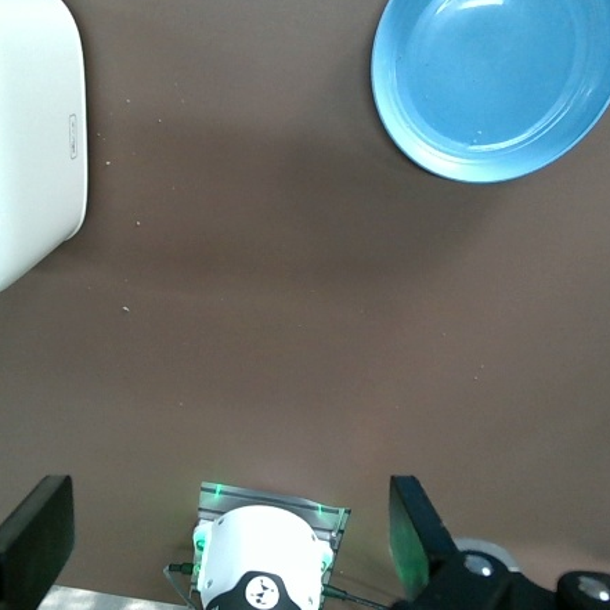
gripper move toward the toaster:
Left: 6 in; up: 6 in; forward: 8 in
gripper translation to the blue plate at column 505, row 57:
Right: 8 in; up: 9 in; forward: 12 in
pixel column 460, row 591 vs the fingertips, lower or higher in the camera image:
Lower
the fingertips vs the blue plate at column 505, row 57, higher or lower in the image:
Lower
